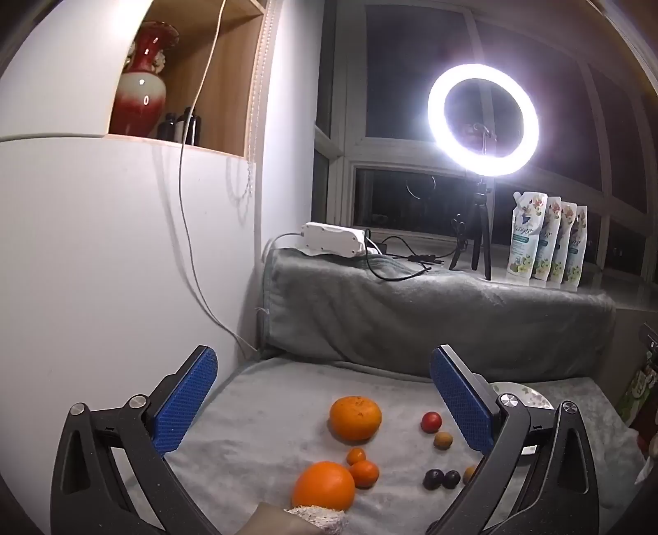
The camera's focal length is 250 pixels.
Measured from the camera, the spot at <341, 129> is 41.3 in away.
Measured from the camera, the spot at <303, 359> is 19.6 in away.
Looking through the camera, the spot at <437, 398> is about 14.9 in away.
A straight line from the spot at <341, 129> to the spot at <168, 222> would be 40.6 in long.
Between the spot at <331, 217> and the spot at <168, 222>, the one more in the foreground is the spot at <168, 222>.
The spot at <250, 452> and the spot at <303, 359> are 9.8 in apart.
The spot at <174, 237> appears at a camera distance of 11.1 in.
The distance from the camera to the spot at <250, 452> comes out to 10.4 in.
